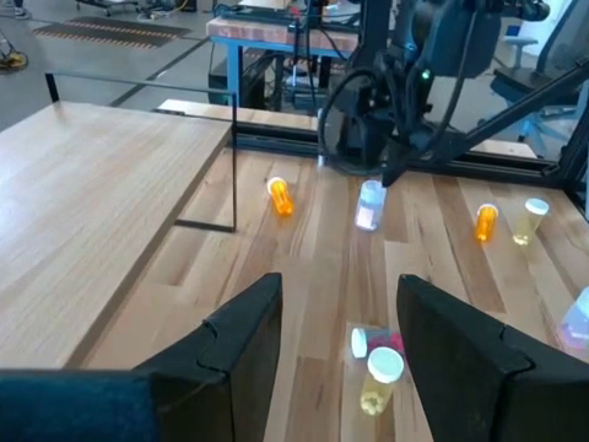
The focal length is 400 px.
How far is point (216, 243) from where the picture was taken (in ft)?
1.629

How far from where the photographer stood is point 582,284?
1.554 feet

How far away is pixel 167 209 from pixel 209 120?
0.535 ft

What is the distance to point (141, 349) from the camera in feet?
1.216

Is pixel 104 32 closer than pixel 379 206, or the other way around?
pixel 379 206

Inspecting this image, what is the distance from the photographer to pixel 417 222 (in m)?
0.561

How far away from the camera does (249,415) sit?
0.069 metres

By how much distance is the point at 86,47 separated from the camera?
3.879 m

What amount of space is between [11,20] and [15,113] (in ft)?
8.151

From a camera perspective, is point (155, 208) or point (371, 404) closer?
point (155, 208)

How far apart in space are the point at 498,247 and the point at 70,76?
11.178 feet

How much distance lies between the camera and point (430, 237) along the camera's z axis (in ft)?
1.746

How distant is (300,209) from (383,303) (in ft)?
0.640

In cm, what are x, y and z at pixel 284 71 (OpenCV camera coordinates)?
(-6.3, -93.3, 249.6)

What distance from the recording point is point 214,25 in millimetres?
1600

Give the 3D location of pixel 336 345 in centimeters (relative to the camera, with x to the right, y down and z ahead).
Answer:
(4.2, 12.1, 38.5)

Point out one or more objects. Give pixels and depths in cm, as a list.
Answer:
- yellowish white-capped bottle [381,377]: 29.2 cm

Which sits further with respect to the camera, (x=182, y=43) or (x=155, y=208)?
(x=182, y=43)
